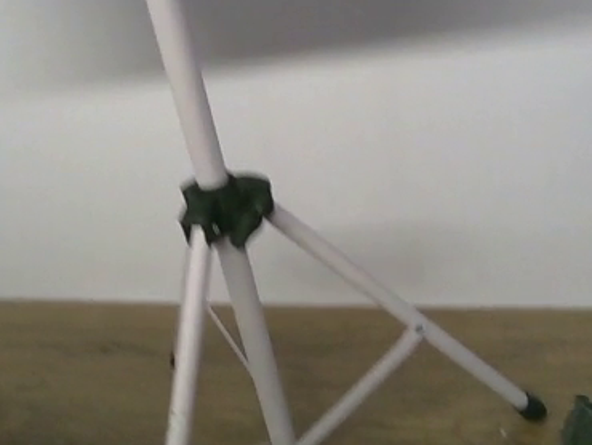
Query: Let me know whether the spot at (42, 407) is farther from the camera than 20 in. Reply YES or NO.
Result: YES
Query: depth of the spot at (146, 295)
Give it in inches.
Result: 30.8 in
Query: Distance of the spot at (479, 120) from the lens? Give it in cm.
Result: 56.4 cm
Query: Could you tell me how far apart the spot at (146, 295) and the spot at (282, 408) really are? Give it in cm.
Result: 36.9 cm
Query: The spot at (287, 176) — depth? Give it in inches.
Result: 25.3 in
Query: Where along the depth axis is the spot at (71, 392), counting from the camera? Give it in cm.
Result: 65.1 cm
